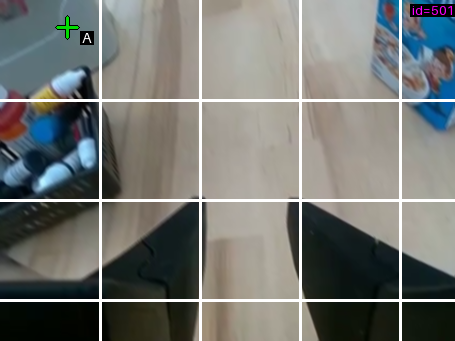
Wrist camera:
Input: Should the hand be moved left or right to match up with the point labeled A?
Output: Left.
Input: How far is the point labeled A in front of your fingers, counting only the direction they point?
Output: 25.6 cm.
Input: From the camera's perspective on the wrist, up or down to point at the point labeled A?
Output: Up.
